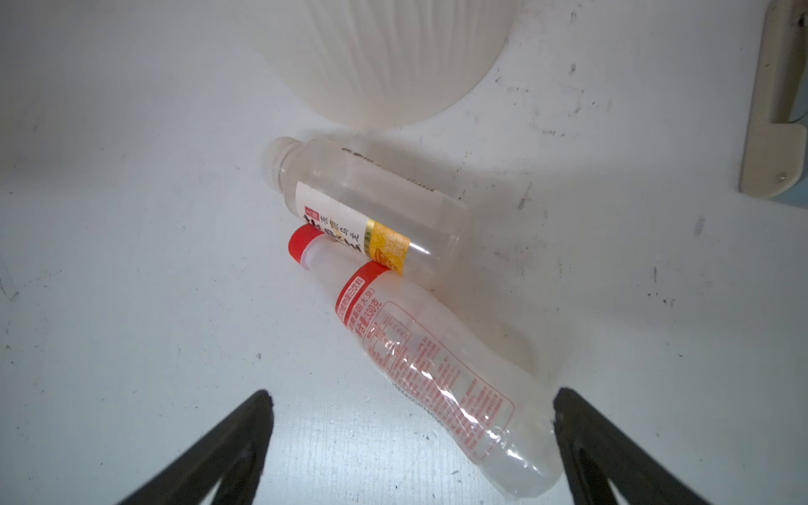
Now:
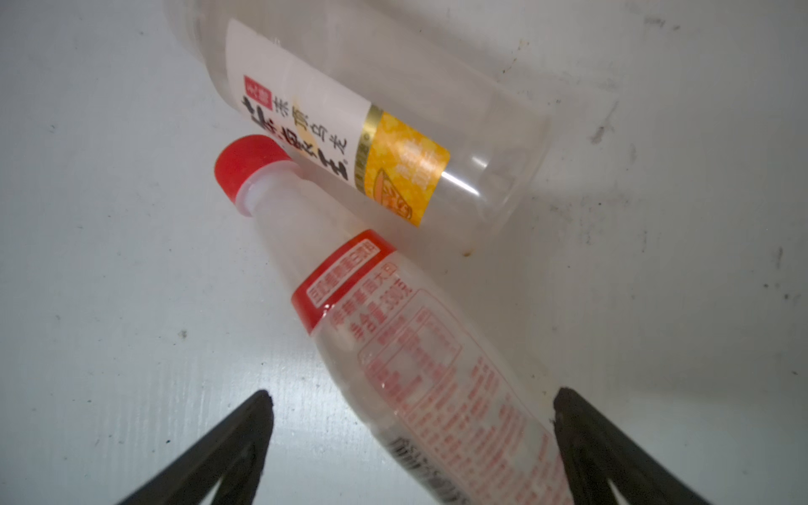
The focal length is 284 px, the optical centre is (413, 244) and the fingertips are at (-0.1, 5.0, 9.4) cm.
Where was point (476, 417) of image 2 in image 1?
[422, 372]
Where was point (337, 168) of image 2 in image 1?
[355, 247]
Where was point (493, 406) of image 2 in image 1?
[433, 366]
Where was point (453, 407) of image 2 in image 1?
[408, 368]
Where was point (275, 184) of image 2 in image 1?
[320, 248]
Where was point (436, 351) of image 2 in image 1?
[395, 337]
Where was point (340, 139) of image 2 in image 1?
[355, 234]
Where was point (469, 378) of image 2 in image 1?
[416, 351]
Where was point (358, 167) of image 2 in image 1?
[365, 247]
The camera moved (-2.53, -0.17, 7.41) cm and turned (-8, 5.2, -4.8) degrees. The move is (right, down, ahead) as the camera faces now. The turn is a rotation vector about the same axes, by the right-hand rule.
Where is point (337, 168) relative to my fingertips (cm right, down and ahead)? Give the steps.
Match in image 1: (355, 247)
Lens distortion: small, but non-square pixels can throw off triangulation
Depth ~ 10.5 cm
Right of the camera = (x - centre x) * depth / focal length = (337 - 413) * 10.5 / 284 = -2.8 cm
Down from the camera = (y - centre y) * depth / focal length = (168 - 244) * 10.5 / 284 = -2.8 cm
From the fingertips = (right, down, depth) - fingertips = (-2.8, -2.8, 10.5) - (-0.1, 5.0, 9.4) = (-2.7, -7.8, 1.1) cm
Would the fingertips close on that exact spot? no
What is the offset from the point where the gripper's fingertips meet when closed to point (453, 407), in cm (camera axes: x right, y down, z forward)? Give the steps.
Match in image 1: (408, 368)
Lens distortion: small
Without the rotation = (408, 368) rotated by (8, -5.2, 4.8) degrees = (375, 322)
Shift in y = 322 - 407 = -85 px
Pixels from centre = 322 - 244 = 78 px
Depth = (focal length * move down - pixels from centre * move ahead) / shift = (284 * (-0.17) - 78 * 7.41) / (-85) = (-48.28 - 577.98) / (-85) = -626.26 / (-85) = 7.4 cm
Right of the camera ~ 1.0 cm
Down from the camera ~ 4.0 cm
From the fingertips = (right, down, depth) - fingertips = (1.0, 4.0, 7.4) - (-0.1, 5.0, 9.4) = (1.1, -1.0, -2.0) cm
Would the fingertips close on that exact spot? no
